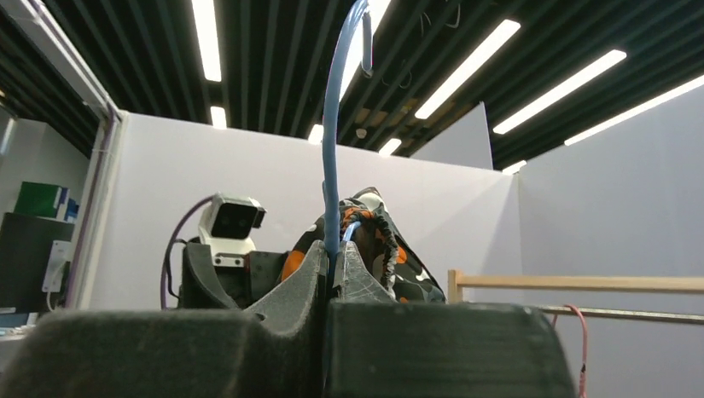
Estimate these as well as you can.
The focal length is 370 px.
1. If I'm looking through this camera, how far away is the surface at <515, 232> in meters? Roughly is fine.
around 1.0 m
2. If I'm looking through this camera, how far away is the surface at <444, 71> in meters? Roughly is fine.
around 2.5 m
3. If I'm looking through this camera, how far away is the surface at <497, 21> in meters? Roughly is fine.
around 2.0 m
